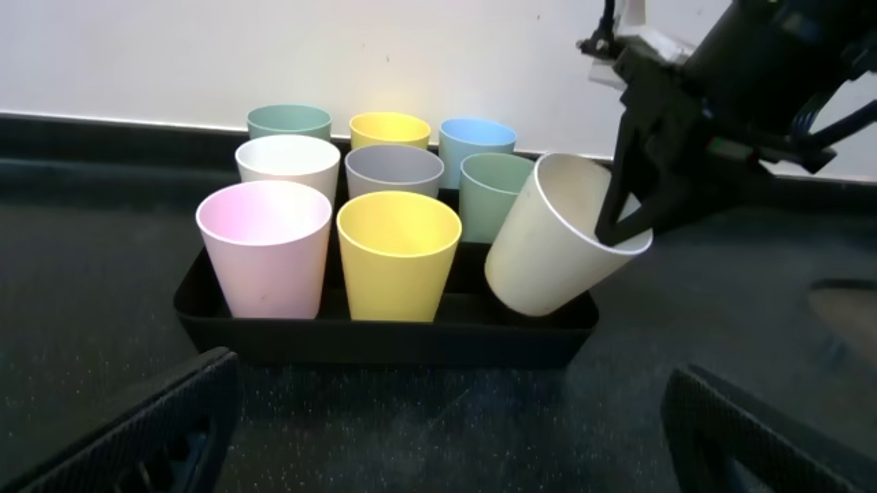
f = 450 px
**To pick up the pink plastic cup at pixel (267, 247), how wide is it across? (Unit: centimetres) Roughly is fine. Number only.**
6

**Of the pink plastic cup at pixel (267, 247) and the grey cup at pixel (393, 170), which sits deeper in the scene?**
grey cup

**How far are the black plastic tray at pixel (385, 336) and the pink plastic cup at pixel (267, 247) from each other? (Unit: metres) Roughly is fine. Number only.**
0.08

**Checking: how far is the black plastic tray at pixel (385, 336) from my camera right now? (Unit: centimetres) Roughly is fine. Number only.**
26

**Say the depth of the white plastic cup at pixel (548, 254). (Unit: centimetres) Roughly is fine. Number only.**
23

